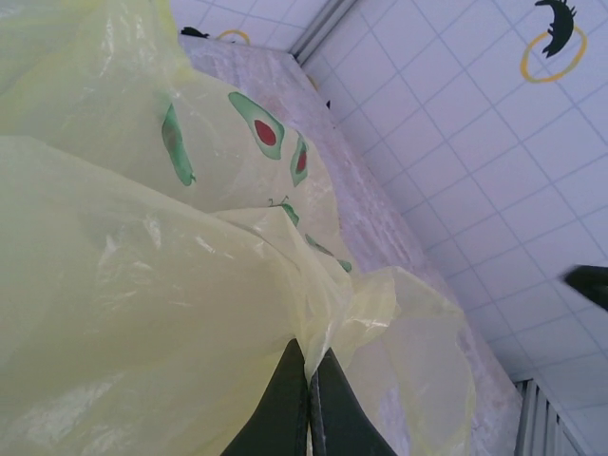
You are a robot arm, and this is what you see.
<question>Is the spot at (195, 112) or the spot at (576, 338) the nearer one? Answer in a sentence.</question>
<answer>Measured from the camera, the closer of the spot at (195, 112) and the spot at (576, 338) is the spot at (195, 112).</answer>
<question>Depth to the spot at (371, 385), please. Answer in a sentence.</question>
<answer>The z-distance from the camera to the spot at (371, 385) is 0.377 metres.</answer>
<question>Give the depth of the spot at (546, 362) relative to the camera. Answer in a sentence.</question>
<answer>Measured from the camera, the spot at (546, 362) is 0.631 metres away.</answer>
